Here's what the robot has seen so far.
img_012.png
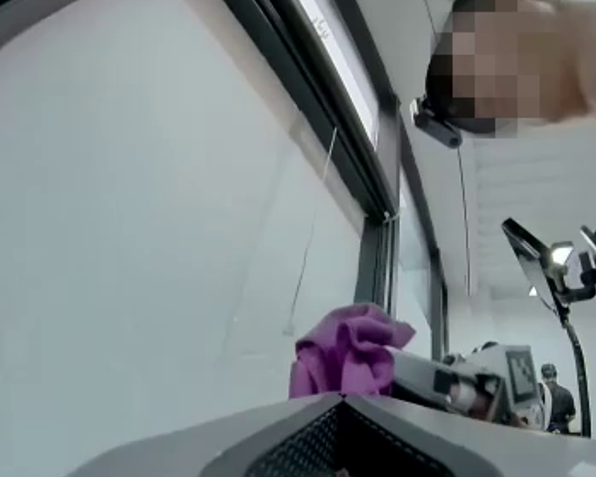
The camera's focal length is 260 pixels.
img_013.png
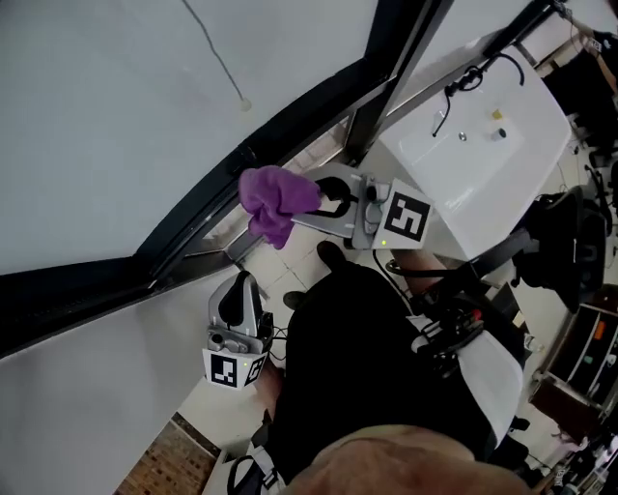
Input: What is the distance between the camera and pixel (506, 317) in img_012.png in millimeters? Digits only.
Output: 2973
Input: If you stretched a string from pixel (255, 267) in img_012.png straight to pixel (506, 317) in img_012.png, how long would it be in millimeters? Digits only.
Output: 4208
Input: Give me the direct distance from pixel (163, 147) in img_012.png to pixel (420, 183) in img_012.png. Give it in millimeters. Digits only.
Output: 2203
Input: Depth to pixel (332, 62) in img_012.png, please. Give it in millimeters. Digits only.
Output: 522
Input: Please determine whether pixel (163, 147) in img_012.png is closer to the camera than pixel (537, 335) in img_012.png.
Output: yes
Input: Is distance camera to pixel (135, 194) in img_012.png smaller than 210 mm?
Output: no
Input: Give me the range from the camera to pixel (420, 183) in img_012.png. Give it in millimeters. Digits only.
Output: 2102
